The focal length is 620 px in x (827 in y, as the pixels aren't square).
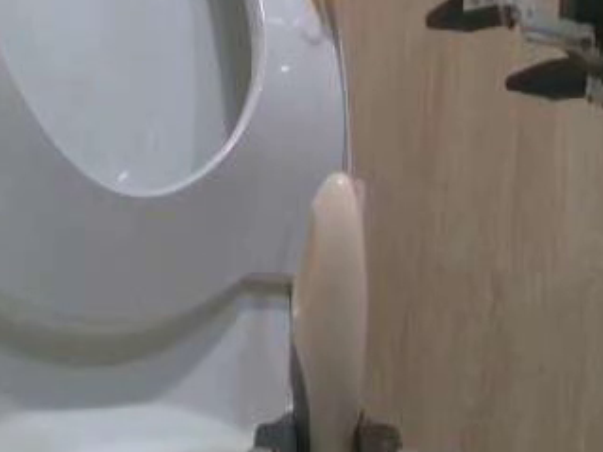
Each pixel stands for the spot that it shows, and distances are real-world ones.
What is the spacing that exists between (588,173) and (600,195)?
0.073ft

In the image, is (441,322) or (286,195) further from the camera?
(441,322)

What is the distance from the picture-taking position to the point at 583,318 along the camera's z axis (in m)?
0.640

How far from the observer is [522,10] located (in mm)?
345

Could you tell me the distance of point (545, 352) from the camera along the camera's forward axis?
0.664 meters

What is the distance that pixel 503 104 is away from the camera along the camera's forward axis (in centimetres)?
72.3

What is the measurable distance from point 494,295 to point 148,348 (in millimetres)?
435

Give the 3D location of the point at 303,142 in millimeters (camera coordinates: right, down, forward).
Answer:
(1, -48, 471)

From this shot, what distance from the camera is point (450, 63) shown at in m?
0.775

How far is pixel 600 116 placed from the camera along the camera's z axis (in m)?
0.646

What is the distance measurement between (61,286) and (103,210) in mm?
42

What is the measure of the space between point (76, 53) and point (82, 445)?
20.7 centimetres

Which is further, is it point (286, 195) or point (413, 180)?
point (413, 180)

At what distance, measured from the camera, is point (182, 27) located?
19.80 inches

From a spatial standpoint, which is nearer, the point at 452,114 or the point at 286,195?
the point at 286,195

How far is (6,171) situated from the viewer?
33.6cm

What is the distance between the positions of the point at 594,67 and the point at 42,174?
0.337 meters

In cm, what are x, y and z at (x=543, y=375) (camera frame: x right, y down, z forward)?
(26.5, 12.3, 66.4)

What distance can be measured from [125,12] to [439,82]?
442 millimetres

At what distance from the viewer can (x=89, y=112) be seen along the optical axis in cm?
44.3

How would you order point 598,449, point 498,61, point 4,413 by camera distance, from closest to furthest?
point 4,413 < point 598,449 < point 498,61

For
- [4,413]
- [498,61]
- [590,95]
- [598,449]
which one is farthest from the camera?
[498,61]

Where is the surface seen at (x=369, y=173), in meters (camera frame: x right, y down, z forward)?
(0.094, -0.055, 0.852)
